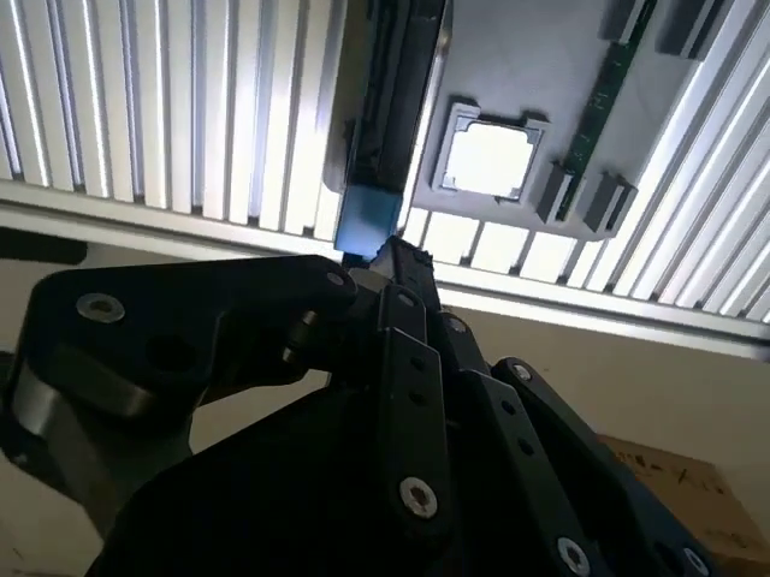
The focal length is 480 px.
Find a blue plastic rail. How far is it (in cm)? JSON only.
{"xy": [366, 221], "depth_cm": 16.9}
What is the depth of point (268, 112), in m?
0.300
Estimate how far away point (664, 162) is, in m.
0.314
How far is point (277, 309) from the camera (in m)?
0.098
